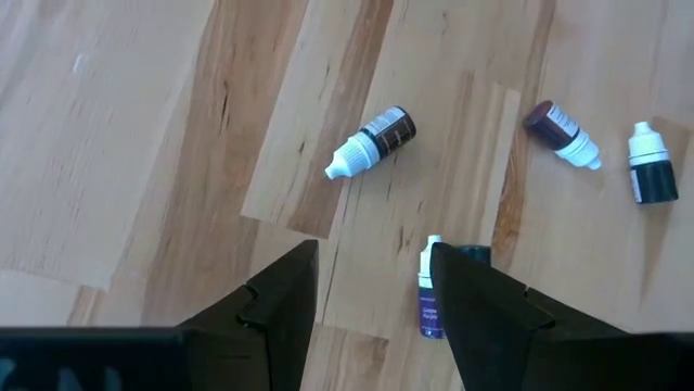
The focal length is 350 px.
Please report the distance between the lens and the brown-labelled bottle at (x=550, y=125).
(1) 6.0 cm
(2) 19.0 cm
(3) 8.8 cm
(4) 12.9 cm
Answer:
(2)
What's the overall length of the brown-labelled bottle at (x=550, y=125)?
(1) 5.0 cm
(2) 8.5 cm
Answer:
(1)
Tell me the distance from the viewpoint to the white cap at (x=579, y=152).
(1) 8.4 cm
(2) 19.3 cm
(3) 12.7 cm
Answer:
(2)
